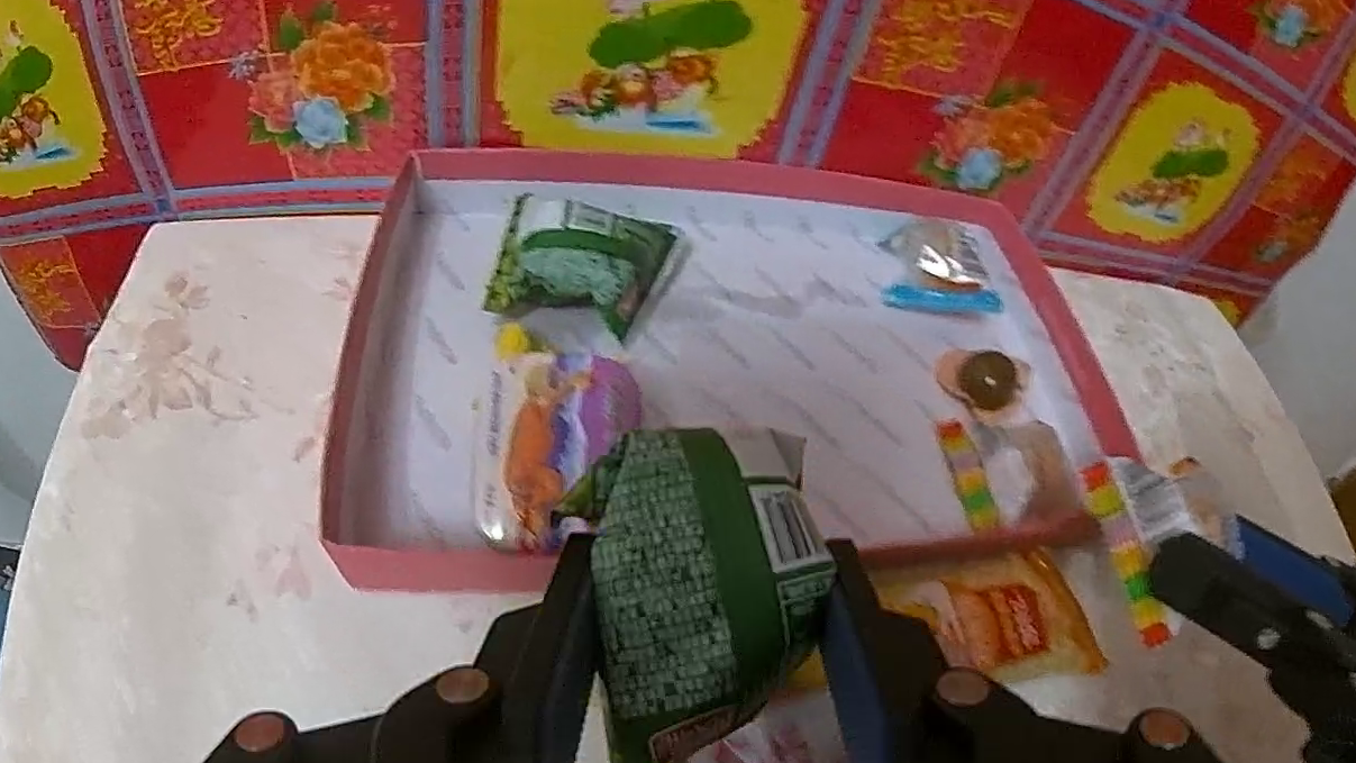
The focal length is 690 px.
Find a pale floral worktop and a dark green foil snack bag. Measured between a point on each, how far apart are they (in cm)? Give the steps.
Pale floral worktop: pixel (206, 621), depth ≈ 15.6 cm
Dark green foil snack bag: pixel (699, 600), depth ≈ 10.1 cm
Difference across the image ≈ 15.2 cm
Depth difference = 15.6 − 10.1 = 5.5 cm
Straight-line distance = √(difference across the image² + depth difference²) = √(15.2² + 5.5²) = 16.2 cm
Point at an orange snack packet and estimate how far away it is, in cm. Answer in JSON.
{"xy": [1015, 609], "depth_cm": 19.4}
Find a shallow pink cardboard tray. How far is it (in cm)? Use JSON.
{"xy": [346, 463], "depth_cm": 18.1}
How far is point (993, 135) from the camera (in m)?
0.292
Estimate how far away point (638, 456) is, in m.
0.114
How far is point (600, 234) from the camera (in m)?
0.238
